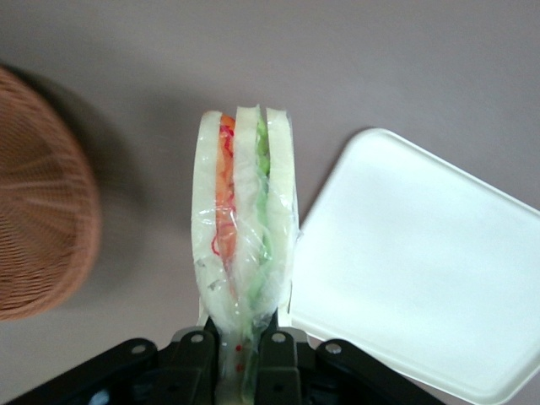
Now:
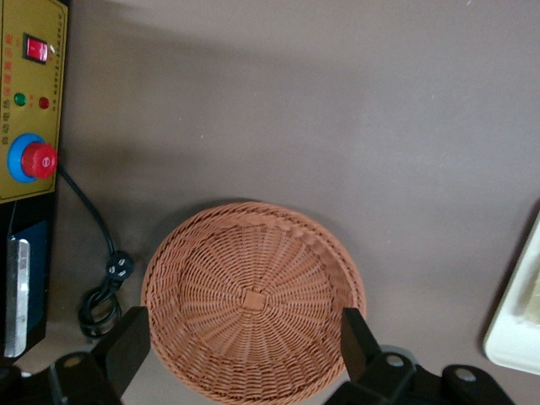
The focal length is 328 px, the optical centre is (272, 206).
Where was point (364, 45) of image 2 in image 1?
out of view
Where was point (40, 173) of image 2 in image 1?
out of view
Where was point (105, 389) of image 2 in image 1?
on the gripper
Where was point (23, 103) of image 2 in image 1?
out of view
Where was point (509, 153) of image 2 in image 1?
[321, 65]
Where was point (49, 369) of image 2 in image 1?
on the gripper
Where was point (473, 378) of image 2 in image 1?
on the gripper
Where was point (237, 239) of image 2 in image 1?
out of view
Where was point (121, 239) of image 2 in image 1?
out of view
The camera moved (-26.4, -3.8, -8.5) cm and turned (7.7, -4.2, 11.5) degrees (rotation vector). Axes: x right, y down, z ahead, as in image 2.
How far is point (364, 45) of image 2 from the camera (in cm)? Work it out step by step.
Match in image 1: out of view, so can't triangulate
Depth by eye ≈ 41.1 cm
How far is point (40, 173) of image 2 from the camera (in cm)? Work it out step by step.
Match in image 1: out of view, so can't triangulate
Depth by eye ≈ 37.6 cm
